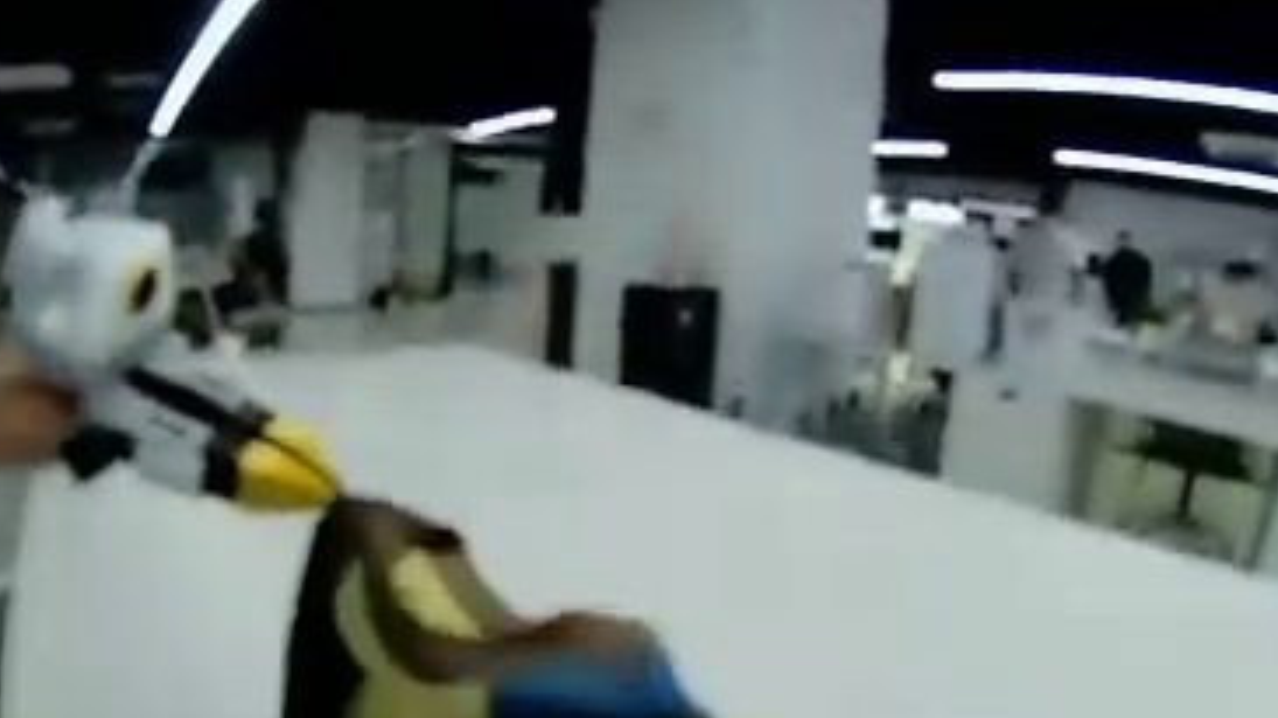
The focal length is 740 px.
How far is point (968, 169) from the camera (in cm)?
582.1
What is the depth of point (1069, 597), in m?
0.729
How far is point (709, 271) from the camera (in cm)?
300.1
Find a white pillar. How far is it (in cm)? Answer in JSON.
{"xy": [737, 40], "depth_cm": 283.3}
